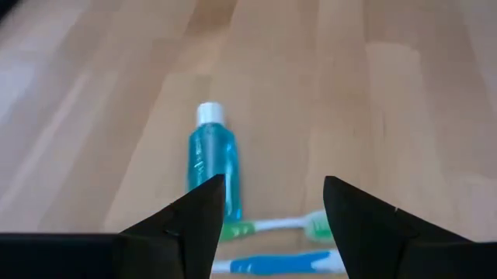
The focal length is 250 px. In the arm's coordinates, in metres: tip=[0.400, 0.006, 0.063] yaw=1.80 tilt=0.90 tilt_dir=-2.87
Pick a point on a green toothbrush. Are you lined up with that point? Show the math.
Green toothbrush: at (268, 227)
Where the gripper would land, going straight down: (272, 224)
Gap right in the image ≈ -0.002 m
Gap up in the image ≈ -0.001 m
Image right, in the arm's axes = (cos(yaw), sin(yaw)) = (cos(1.80), sin(1.80)) = (-0.227, 0.974)
Image up, in the arm's axes = (-sin(yaw), cos(yaw)) = (-0.974, -0.227)
Move = gap right * image right + gap up * image up = -0.002 * (-0.227, 0.974) + (-0.001) * (-0.974, -0.227) = (0.001, -0.002) m
New position = tip + move = (0.400, 0.006) + (0.001, -0.002) = (0.401, 0.004) m
Distance to move = sqrt(0.001^2 + (-0.002)^2) = 0.002 m
Lined up (within 0.02 m)? 0.002 < 0.02, so yes
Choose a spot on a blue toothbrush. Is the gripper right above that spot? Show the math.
Blue toothbrush: at (279, 262)
Where the gripper would land, going straight down: (272, 224)
Gap right in the image ≈ 0.004 m
Gap up in the image ≈ -0.023 m
Image right, in the arm's axes = (cos(yaw), sin(yaw)) = (cos(1.80), sin(1.80)) = (-0.227, 0.974)
Image up, in the arm's axes = (-sin(yaw), cos(yaw)) = (-0.974, -0.227)
Move = gap right * image right + gap up * image up = 0.004 * (-0.227, 0.974) + (-0.023) * (-0.974, -0.227) = (0.021, 0.009) m
New position = tip + move = (0.400, 0.006) + (0.021, 0.009) = (0.421, 0.015) m
Distance to move = sqrt(0.021^2 + 0.009^2) = 0.023 m
Lined up (within 0.02 m)? 0.023 >= 0.02, so no
